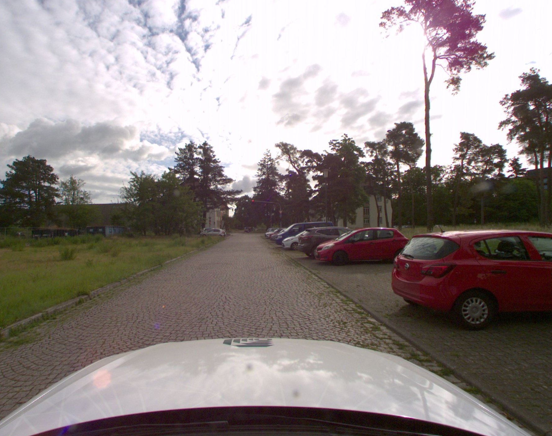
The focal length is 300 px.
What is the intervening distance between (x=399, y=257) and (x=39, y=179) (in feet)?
264

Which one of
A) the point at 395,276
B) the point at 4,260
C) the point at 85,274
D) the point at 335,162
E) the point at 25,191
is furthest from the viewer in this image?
the point at 25,191

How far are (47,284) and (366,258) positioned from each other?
11079mm

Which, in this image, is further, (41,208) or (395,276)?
(41,208)

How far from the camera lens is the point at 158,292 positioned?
709 centimetres

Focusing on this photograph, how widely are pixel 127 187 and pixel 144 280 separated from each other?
4050cm

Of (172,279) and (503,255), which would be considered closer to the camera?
(503,255)

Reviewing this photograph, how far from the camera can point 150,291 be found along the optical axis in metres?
7.12

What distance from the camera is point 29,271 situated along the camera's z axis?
9.63 meters

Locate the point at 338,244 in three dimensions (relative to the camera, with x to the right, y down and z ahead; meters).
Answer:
(2.45, 1.09, 12.53)

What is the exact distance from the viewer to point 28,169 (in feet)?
205

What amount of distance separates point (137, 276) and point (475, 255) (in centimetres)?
929

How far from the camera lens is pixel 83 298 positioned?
6.39 m

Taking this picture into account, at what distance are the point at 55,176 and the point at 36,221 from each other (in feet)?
45.2

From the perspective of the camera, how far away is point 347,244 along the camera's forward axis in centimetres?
1256

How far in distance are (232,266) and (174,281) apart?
338cm

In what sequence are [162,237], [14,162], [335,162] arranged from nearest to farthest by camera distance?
1. [162,237]
2. [335,162]
3. [14,162]

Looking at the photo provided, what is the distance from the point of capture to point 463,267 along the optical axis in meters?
4.91

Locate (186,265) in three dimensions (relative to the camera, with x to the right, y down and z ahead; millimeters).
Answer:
(-3905, 2018, 12550)

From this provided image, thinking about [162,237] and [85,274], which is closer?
[85,274]

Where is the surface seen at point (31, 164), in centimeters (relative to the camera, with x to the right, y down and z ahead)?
(-5476, -1183, 6127)

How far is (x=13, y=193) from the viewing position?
56530mm

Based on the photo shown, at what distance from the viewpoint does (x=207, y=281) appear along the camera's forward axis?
8396 millimetres
